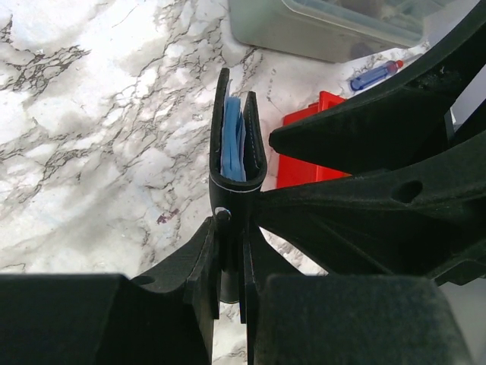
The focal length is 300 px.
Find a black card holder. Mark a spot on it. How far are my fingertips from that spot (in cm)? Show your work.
Where the fingertips would meet: at (232, 224), depth ≈ 14.9 cm
Black card holder: at (231, 198), depth ≈ 10.4 cm
Ahead = object depth − fingertip depth = 10.4 − 14.9 = -4.5 cm
Right of the fingertips ≈ 0.2 cm
Down from the fingertips ≈ -1.5 cm
Total distance = √(ahead² + right² + down²) = √((-4.5)² + 0.2² + (-1.5)²) = 4.7 cm
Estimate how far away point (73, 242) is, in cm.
26.2
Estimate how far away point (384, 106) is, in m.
0.14
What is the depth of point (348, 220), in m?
0.12
